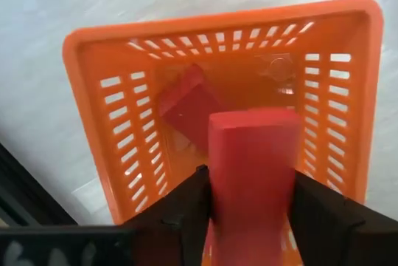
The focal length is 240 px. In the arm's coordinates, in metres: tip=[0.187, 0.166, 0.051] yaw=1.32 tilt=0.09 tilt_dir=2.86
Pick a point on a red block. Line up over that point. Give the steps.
Red block: at (253, 170)
Where the gripper would land: (248, 176)
Gap right in the picture ~ -0.001 m
Gap up in the picture ~ 0.015 m
Picture right, in the arm's axes = (cos(yaw), sin(yaw)) = (cos(1.32), sin(1.32)) = (0.248, 0.969)
Picture up, in the arm's axes = (-sin(yaw), cos(yaw)) = (-0.969, 0.248)
Move = gap right * picture right + gap up * picture up = -0.001 * (0.248, 0.969) + 0.015 * (-0.969, 0.248) = (-0.015, 0.003) m
Target = tip + move = (0.187, 0.166) + (-0.015, 0.003) = (0.172, 0.169) m
Length of the move = sqrt((-0.015)**2 + 0.003**2) = 0.015 m
Already lined up (within 0.02 m)? 0.015 < 0.02, so yes
